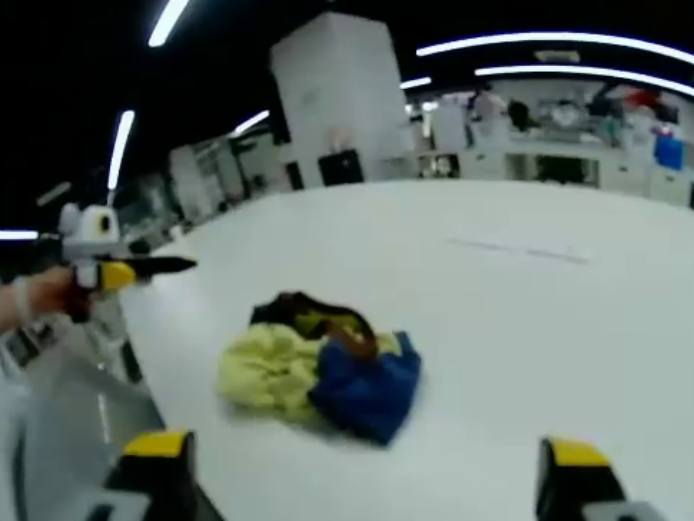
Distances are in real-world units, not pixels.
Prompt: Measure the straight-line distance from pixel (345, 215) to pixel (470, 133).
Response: 1.97 metres

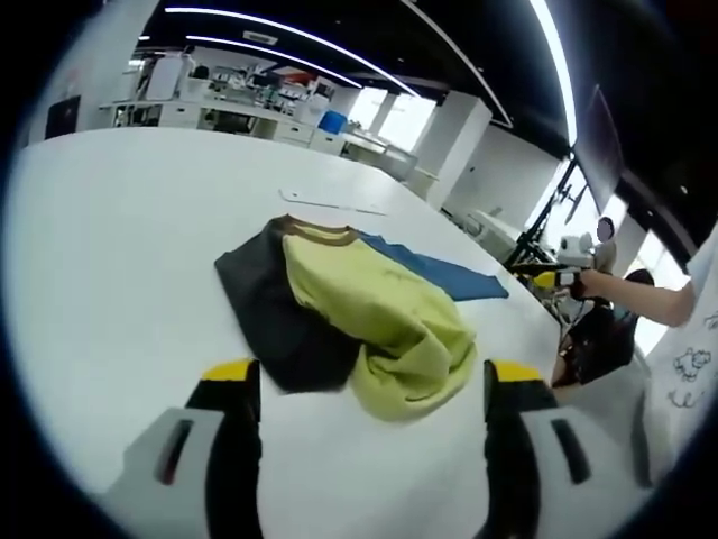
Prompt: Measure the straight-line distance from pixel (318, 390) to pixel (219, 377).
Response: 0.11 metres

